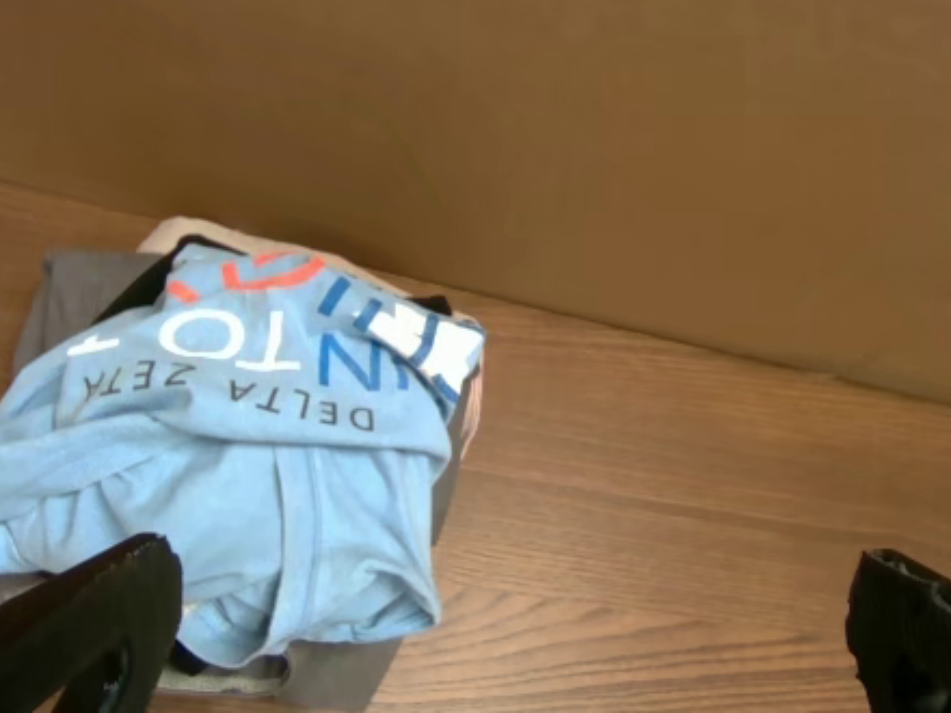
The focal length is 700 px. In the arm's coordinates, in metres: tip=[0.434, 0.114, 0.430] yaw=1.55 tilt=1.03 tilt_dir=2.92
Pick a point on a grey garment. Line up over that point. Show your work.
Grey garment: pixel (331, 673)
Where the gripper would land: (296, 702)
Error right in the image ≈ 0.014 m
Error up in the image ≈ 0.013 m
Image right, in the arm's axes = (cos(yaw), sin(yaw)) = (cos(1.55), sin(1.55)) = (0.021, 1.000)
Image up, in the arm's axes = (-sin(yaw), cos(yaw)) = (-1.000, 0.021)
Move = error right × image right + error up × image up = 0.014 × (0.021, 1.000) + 0.013 × (-1.000, 0.021) = (-0.013, 0.014) m
Target = tip + move = (0.434, 0.114) + (-0.013, 0.014) = (0.421, 0.128) m
Length of the move = √((-0.013)² + 0.014²) = 0.019 m
Lined up already (within 0.02 m)? 0.019 < 0.02, so yes
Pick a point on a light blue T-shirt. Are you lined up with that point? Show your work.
Light blue T-shirt: pixel (225, 424)
Where the gripper would land: (296, 702)
Error right in the image ≈ -0.062 m
Error up in the image ≈ 0.106 m
Image right, in the arm's axes = (cos(yaw), sin(yaw)) = (cos(1.55), sin(1.55)) = (0.021, 1.000)
Image up, in the arm's axes = (-sin(yaw), cos(yaw)) = (-1.000, 0.021)
Move = error right × image right + error up × image up = -0.062 × (0.021, 1.000) + 0.106 × (-1.000, 0.021) = (-0.107, -0.060) m
Target = tip + move = (0.434, 0.114) + (-0.107, -0.060) = (0.327, 0.054) m
Length of the move = √((-0.107)² + (-0.060)²) = 0.123 m
Lined up (within 0.02 m)? 0.123 ≥ 0.02, so no
